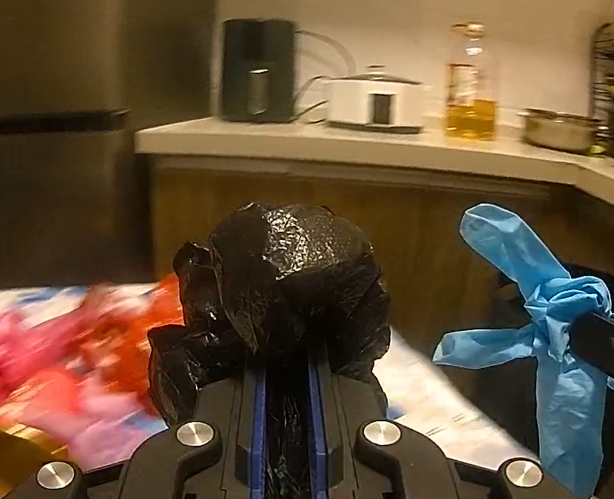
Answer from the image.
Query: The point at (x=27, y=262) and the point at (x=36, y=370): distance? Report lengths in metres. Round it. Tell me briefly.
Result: Straight-line distance, the point at (x=27, y=262) to the point at (x=36, y=370): 0.81 m.
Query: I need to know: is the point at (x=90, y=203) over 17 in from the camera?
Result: yes
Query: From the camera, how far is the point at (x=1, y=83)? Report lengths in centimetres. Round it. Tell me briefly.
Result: The point at (x=1, y=83) lies at roughly 80 cm from the camera.
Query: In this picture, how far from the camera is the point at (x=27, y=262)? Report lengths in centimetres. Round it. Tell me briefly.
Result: The distance from the camera to the point at (x=27, y=262) is 94 cm.
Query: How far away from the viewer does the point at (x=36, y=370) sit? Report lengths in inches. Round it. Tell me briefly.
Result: The point at (x=36, y=370) is at a depth of 11 in.
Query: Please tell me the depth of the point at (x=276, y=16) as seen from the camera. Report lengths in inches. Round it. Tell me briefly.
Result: The distance between the lens and the point at (x=276, y=16) is 53 in.
